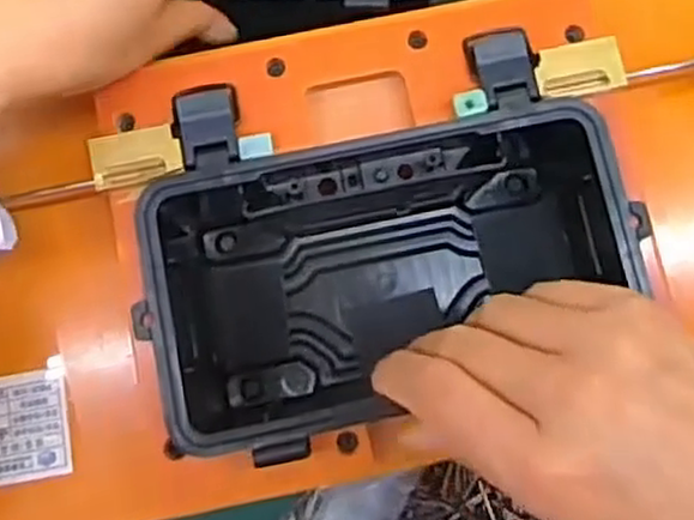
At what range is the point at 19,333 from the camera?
14.64 inches

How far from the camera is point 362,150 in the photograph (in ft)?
1.049

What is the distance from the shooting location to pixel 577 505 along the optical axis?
0.814 ft

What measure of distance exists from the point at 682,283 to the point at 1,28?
10.49 inches

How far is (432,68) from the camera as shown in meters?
0.320

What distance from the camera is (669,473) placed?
0.250m

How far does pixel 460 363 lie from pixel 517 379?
0.020m

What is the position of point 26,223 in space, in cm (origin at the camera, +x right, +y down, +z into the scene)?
(-13.6, -1.7, 36.3)

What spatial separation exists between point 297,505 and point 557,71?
229 mm

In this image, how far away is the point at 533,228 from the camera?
1.238 ft

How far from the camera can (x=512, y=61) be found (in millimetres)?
313

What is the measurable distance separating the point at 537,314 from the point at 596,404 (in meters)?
0.040

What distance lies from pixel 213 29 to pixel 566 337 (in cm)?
20.3

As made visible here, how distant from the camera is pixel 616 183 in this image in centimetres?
30.7

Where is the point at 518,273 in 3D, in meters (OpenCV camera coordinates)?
(0.075, 0.005, 0.374)

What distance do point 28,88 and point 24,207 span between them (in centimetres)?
9.6

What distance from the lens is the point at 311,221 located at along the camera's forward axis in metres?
0.381

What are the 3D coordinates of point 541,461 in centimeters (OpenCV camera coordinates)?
(5.5, 5.6, 24.9)
